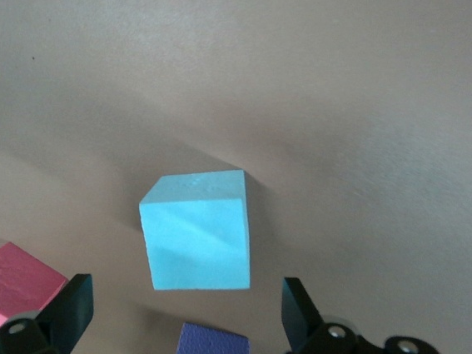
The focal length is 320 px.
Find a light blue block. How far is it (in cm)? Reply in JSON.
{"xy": [193, 213], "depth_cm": 18.6}
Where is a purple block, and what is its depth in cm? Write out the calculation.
Location: (204, 347)
Edge pixels: (178, 345), (249, 345)
Size in the image = 249 - 178 = 71 px
True size ~ 6.0 cm
Depth = focal length * true size / size in the image = 320 * 6.0 / 71 = 27.0 cm
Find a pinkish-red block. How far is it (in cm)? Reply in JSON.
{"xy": [10, 284], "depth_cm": 24.5}
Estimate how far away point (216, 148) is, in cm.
23.3
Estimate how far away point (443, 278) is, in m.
0.24
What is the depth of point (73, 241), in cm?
26.8
